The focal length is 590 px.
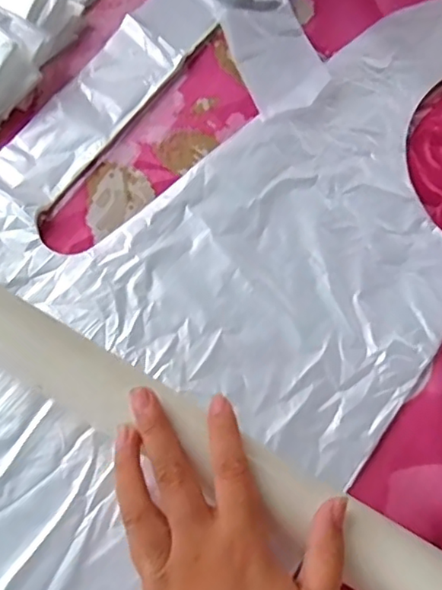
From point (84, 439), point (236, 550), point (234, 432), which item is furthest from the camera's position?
point (84, 439)

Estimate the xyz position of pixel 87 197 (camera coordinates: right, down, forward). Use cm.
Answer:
(-9.0, -6.6, 39.3)

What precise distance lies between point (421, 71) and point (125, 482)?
35.5cm

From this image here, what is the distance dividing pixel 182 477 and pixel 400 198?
23.7 cm

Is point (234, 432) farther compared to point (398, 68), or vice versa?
point (398, 68)

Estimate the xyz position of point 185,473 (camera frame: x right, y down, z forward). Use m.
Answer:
(-0.017, 0.087, 0.286)

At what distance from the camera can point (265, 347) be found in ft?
1.190

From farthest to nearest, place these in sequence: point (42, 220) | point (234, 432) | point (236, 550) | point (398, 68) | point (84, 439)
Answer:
point (398, 68) → point (42, 220) → point (84, 439) → point (234, 432) → point (236, 550)

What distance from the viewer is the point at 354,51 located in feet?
1.425

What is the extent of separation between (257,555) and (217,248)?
189mm

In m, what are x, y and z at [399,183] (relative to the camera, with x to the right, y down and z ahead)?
(0.121, -0.076, 0.402)

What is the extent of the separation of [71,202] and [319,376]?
0.647ft

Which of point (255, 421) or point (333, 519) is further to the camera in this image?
point (255, 421)

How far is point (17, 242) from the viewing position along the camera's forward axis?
37.3cm

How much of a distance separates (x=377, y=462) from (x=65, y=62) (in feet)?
1.136

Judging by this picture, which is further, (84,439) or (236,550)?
(84,439)

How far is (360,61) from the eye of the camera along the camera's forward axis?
43.4 cm

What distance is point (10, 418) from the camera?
339 mm

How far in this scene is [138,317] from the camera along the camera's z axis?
0.365m

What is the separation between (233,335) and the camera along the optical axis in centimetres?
36.4

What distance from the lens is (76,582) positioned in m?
0.312

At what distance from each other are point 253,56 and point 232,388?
0.246 metres

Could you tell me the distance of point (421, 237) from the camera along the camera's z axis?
38.7 centimetres
